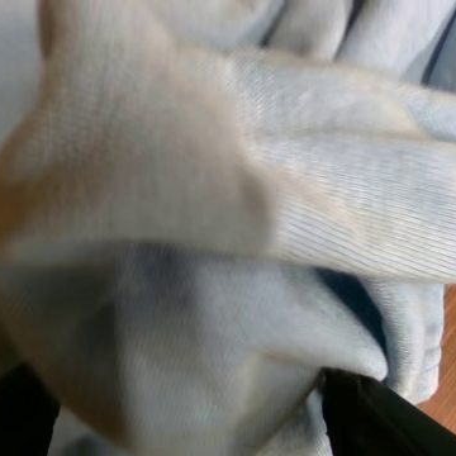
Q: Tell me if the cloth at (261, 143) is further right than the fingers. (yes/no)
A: yes
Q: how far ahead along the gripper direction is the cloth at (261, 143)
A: about 0.3 in
